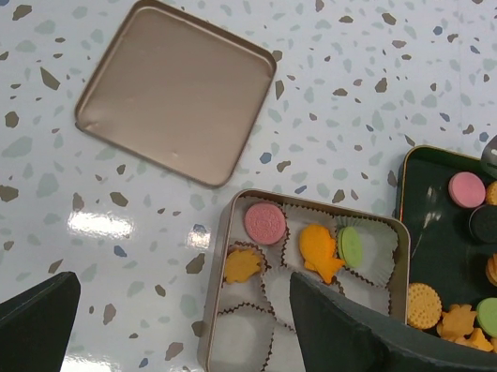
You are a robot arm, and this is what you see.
How far apart are the fingertips and the dark tray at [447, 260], in cm? Return JSON.
=> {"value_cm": 39.8}
distance from camera to the lid at [174, 93], in cm? Return JSON.
=> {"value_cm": 41.8}
is the pink cookie at [264, 217] more right than the gripper fingers
Return JSON.
=> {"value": true}
In gripper-forward terms, how far away is the pink cookie at [264, 217] from the tips, in cm? Return JSON.
=> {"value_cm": 16.9}
Is the lid at [174, 93] leftward or rightward of the gripper? Return JSON.
=> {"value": "left"}
